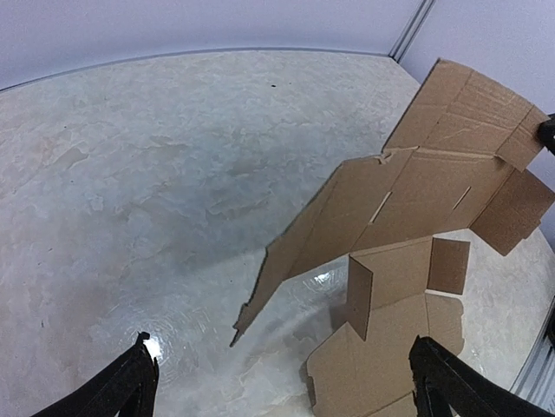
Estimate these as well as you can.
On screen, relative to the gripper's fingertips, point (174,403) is lower.
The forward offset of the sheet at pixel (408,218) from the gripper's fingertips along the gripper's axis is 13 centimeters.
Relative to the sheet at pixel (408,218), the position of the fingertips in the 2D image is lower.
